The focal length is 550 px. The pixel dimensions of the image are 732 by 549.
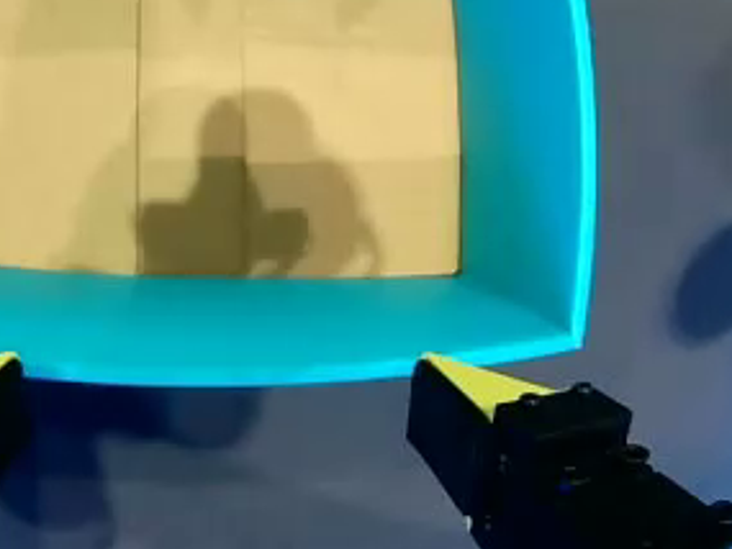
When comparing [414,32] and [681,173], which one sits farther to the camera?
[681,173]

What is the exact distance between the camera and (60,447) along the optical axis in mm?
335

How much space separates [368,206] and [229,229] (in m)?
0.090

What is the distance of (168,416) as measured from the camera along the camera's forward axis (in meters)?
0.350

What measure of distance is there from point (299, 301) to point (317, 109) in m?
0.121

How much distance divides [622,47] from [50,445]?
21.18 inches

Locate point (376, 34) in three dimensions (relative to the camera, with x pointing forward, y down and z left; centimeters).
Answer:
(32.8, -15.3, -1.1)

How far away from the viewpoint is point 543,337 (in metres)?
0.249

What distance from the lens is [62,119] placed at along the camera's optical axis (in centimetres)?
28.5

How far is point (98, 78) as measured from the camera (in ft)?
0.938

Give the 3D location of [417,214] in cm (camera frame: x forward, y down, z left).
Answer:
(35.9, -3.9, -3.4)

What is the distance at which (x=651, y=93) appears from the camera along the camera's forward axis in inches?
16.01

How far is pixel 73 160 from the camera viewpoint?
0.293 metres

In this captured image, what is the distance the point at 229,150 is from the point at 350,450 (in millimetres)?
232

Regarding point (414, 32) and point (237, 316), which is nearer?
point (237, 316)

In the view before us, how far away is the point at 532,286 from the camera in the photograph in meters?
0.284

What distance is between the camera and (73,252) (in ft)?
0.999

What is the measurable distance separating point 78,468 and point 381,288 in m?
0.251

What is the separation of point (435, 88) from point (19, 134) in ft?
0.899

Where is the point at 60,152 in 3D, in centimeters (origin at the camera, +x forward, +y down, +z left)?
(28.9, -7.1, 18.6)

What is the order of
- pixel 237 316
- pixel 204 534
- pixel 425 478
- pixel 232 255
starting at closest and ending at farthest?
pixel 237 316
pixel 232 255
pixel 204 534
pixel 425 478

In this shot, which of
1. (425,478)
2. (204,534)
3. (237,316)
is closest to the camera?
(237,316)

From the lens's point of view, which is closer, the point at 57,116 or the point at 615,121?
the point at 57,116
